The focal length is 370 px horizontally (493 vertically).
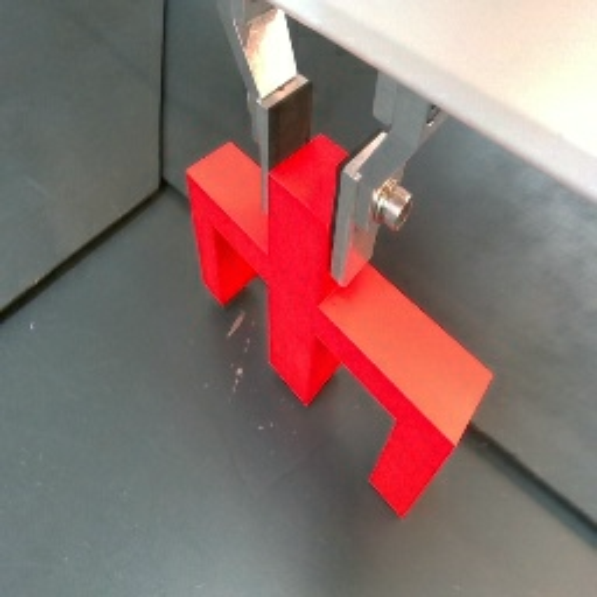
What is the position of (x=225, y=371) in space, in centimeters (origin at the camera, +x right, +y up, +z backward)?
(-4.0, -3.2, -21.9)

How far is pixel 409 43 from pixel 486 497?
6.86 inches

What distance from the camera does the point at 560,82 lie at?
60 mm

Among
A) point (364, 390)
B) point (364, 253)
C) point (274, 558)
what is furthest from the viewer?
point (364, 390)

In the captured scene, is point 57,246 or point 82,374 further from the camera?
point 57,246

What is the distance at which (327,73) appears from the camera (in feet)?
0.768

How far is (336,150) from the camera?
15.3cm

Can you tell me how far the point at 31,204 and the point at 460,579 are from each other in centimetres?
30.1

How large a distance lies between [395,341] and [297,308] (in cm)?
4.6

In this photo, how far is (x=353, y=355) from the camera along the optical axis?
15.2 cm

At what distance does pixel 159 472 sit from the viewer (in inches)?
7.40

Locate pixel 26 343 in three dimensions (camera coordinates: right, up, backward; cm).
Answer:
(-16.7, -2.0, -22.8)

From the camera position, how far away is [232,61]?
27.1cm

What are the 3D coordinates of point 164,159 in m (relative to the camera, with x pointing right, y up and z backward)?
(-0.106, 0.089, -0.305)

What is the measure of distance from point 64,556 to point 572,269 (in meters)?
0.261

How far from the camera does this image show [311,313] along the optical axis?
16.2 cm

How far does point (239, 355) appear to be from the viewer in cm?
22.5

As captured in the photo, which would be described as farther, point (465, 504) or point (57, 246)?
point (57, 246)

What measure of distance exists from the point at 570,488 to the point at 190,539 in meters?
0.182

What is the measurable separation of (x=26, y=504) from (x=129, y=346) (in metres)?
0.079

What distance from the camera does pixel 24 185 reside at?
24.2 centimetres

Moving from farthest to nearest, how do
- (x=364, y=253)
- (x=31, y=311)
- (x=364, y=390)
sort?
(x=31, y=311) → (x=364, y=390) → (x=364, y=253)
